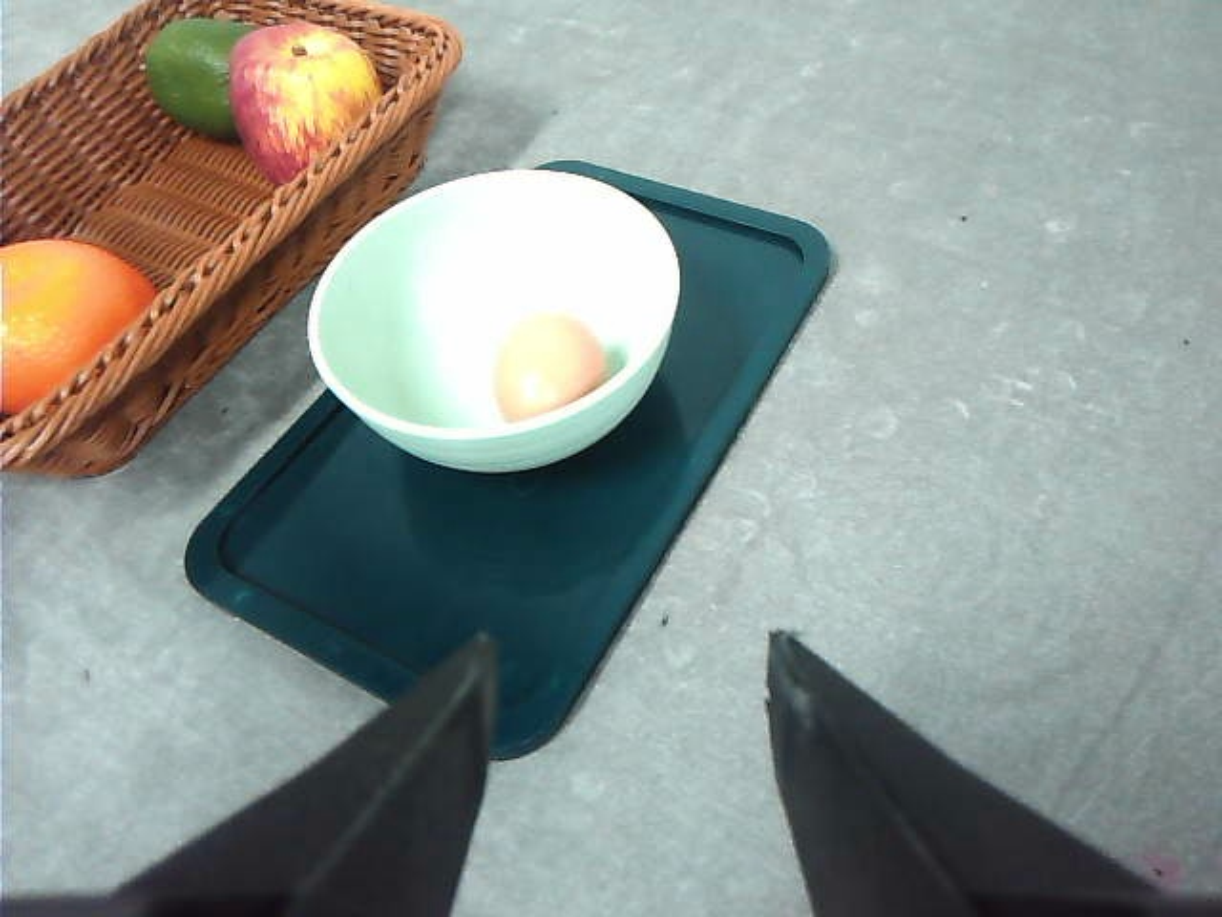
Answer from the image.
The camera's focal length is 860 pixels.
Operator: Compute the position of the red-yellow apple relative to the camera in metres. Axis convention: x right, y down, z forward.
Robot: -0.144, -0.166, 0.384
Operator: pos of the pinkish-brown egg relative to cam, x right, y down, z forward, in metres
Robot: -0.030, -0.036, 0.329
